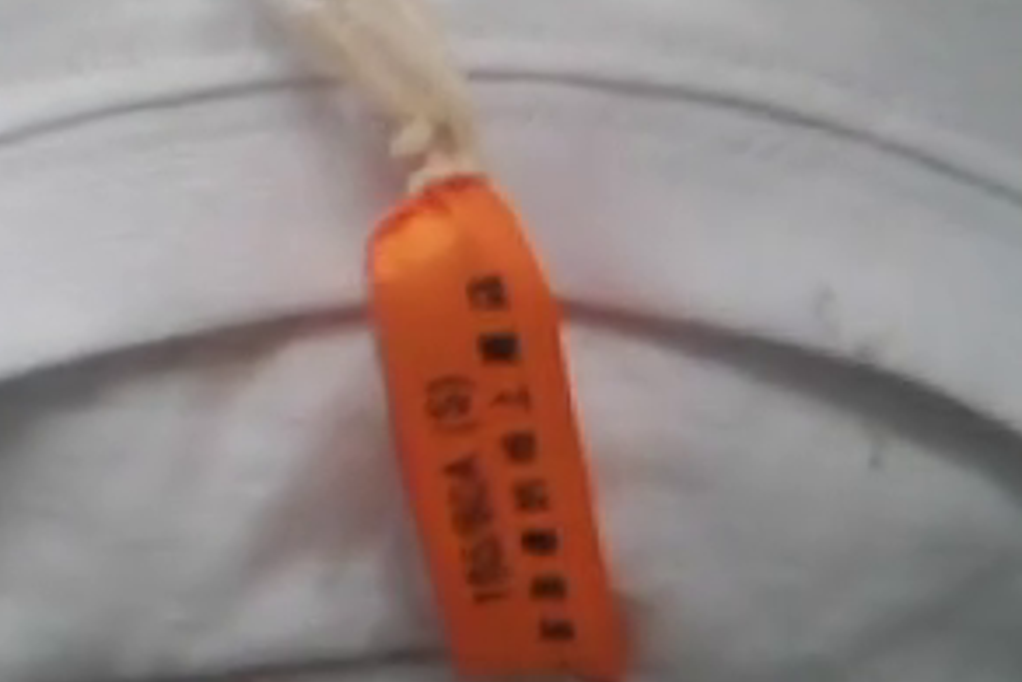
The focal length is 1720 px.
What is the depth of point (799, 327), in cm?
14.3
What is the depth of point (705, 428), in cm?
14.4
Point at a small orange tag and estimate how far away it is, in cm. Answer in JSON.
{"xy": [491, 452], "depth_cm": 12.8}
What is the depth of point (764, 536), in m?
0.147
